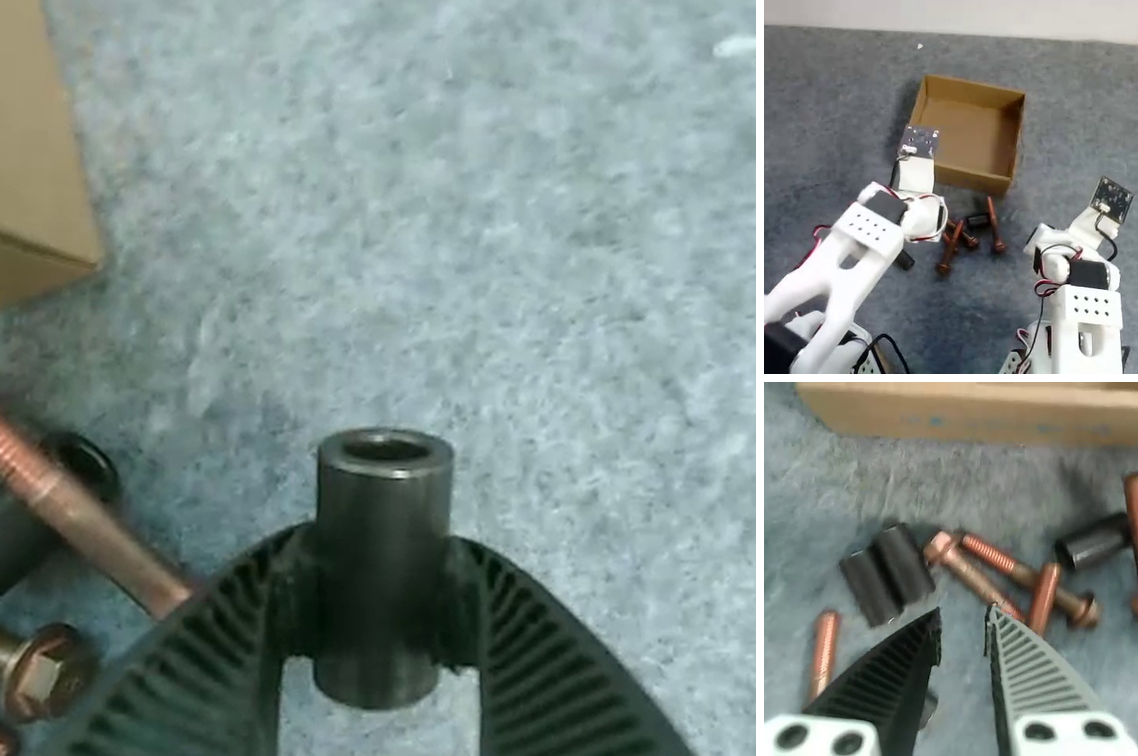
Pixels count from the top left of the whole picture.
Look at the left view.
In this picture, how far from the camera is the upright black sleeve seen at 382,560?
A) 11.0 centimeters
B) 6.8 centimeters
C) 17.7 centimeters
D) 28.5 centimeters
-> A)
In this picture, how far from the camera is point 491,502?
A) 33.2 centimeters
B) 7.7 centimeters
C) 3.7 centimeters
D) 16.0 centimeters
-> D)
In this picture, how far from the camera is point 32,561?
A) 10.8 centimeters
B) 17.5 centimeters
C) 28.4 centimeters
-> B)
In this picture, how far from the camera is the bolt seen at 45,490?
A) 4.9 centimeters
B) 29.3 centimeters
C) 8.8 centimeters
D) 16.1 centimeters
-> D)
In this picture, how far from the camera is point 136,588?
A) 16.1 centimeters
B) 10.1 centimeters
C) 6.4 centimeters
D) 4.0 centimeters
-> A)
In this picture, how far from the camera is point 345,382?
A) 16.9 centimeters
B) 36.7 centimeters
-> A)
